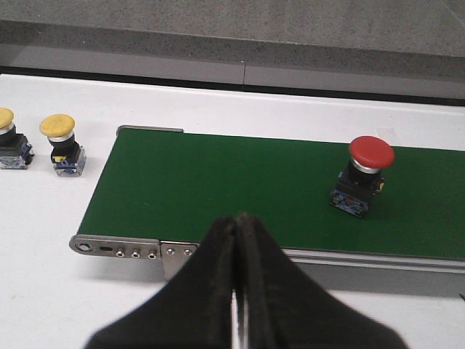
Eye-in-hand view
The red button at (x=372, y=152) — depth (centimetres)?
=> approx. 31.9 cm
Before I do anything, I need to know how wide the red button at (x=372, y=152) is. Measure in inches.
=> approx. 1.5 in
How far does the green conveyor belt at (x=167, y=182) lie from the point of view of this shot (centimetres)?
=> approx. 37.0 cm
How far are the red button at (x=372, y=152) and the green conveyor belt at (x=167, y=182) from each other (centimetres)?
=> approx. 20.1 cm
